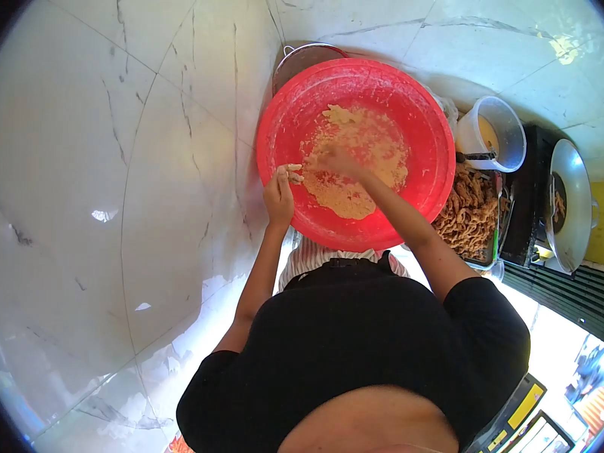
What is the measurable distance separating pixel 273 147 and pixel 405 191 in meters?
0.362

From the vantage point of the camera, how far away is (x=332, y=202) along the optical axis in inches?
24.14

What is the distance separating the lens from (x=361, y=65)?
426 mm

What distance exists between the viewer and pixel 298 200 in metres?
0.568

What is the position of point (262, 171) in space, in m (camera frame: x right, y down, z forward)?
(-0.083, -0.114, 0.472)

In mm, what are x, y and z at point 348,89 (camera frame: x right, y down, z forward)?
(120, -358, 522)

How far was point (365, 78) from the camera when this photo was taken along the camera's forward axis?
47.1 centimetres

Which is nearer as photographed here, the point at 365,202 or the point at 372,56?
the point at 372,56

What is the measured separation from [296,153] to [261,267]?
1.078 ft

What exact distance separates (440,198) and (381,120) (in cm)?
28.4

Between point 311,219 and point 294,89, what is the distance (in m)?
0.303

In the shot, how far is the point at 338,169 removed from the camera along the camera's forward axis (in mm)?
495

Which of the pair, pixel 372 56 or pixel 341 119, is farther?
pixel 341 119

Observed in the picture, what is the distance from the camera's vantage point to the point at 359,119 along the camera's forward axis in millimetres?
590

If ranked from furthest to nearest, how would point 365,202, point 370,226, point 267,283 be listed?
point 365,202
point 370,226
point 267,283

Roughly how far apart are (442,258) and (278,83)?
0.516m

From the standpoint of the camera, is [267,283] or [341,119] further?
[341,119]

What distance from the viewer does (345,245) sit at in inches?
18.99

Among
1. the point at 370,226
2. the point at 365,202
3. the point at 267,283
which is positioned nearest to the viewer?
the point at 267,283

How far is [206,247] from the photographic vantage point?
0.363m

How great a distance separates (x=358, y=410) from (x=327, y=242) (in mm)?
374

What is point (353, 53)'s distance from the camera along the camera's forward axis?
1.467 ft

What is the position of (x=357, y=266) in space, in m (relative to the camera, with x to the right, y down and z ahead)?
(0.101, 0.073, 0.410)
